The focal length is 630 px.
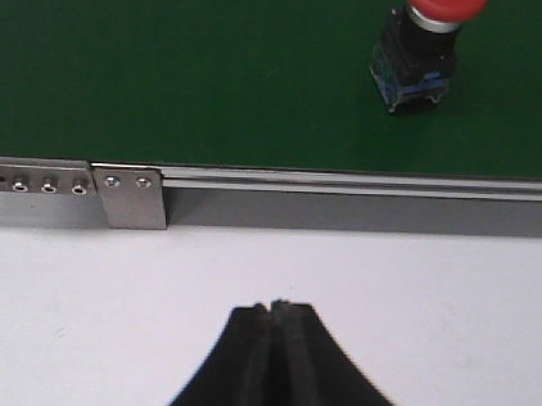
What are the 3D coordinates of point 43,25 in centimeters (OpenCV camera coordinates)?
(-12.6, -9.8, 34.9)

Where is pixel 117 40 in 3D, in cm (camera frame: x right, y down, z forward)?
(-8.5, -9.0, 34.8)

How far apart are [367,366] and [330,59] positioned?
172 mm

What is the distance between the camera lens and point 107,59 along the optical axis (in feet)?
1.120

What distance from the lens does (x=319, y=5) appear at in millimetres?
372

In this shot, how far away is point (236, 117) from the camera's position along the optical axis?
0.331 m

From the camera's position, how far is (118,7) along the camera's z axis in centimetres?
35.9

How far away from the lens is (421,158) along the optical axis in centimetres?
32.9

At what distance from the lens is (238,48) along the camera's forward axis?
1.157ft

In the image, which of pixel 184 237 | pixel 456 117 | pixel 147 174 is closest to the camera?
pixel 147 174

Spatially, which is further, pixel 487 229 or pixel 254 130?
pixel 487 229

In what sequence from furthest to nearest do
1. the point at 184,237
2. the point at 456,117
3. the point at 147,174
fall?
the point at 184,237 > the point at 456,117 > the point at 147,174

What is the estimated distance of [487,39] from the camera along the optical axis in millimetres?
370

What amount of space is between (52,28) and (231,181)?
0.133 meters

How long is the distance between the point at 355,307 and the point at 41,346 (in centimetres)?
17.3

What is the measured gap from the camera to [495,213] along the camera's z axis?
0.398m

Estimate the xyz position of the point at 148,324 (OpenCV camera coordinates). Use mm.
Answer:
(-68, 67, 348)

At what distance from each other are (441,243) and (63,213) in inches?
8.97

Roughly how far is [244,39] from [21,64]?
0.397 feet

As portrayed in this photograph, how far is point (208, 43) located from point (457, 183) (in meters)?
0.156

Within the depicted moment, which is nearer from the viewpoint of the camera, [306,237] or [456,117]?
[456,117]

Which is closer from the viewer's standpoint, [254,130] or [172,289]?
[254,130]

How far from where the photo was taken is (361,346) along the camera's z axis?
35.2 cm
